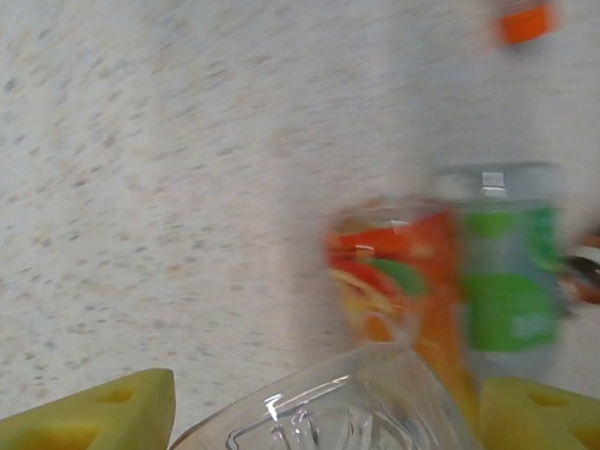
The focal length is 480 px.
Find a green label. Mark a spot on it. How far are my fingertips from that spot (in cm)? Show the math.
Where the fingertips would meet: at (335, 397), depth ≈ 9.3 cm
Green label: at (512, 318), depth ≈ 24.0 cm
Ahead = object depth - fingertip depth = 24.0 - 9.3 = 14.7 cm
Right of the fingertips ≈ 9.1 cm
Down from the fingertips ≈ 1.5 cm
Distance = √(ahead² + right² + down²) = √(14.7² + 9.1² + 1.5²) = 17.4 cm
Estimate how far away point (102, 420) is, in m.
0.071
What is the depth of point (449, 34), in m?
0.281
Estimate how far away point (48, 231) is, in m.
0.193
